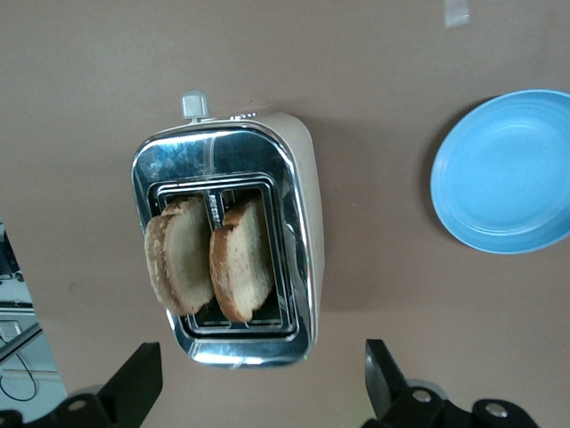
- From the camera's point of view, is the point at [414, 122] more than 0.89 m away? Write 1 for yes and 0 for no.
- 0
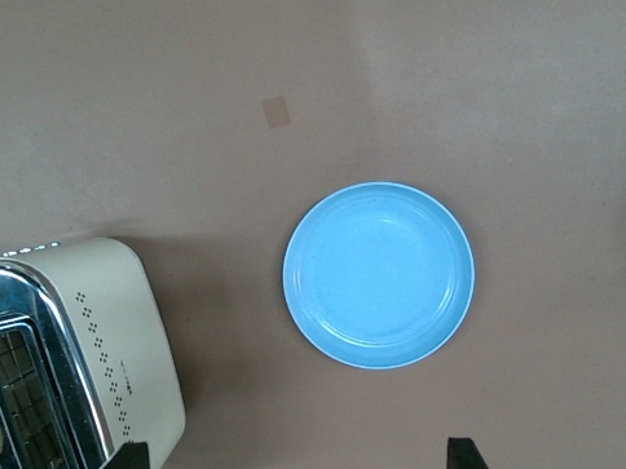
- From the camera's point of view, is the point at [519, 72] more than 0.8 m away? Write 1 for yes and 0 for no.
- 0
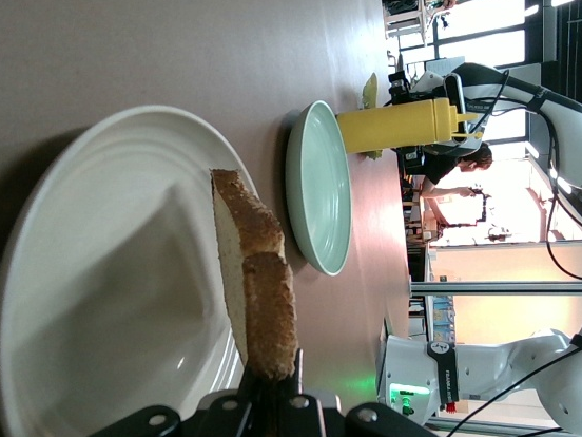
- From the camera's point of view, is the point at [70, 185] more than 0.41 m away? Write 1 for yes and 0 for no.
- 0
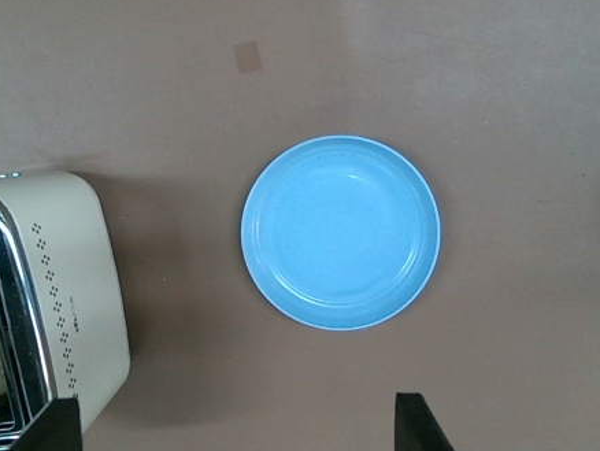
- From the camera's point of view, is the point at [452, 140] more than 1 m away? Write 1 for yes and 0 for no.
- 0
